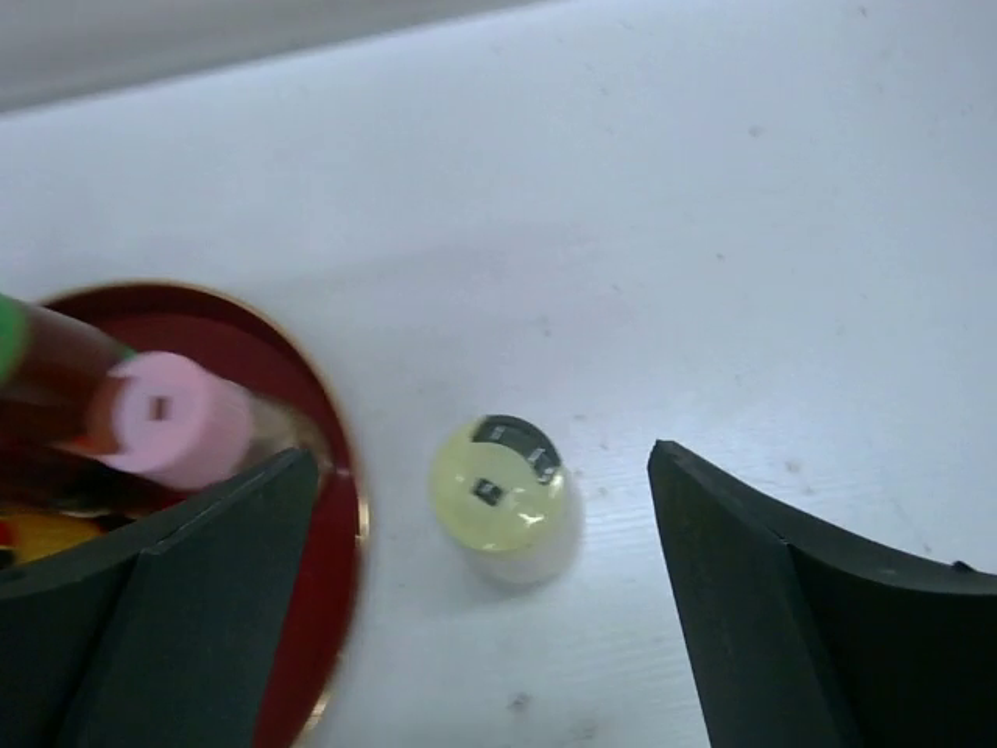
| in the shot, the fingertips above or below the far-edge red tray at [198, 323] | below |
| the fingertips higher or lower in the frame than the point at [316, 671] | higher |
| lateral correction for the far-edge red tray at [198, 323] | left |
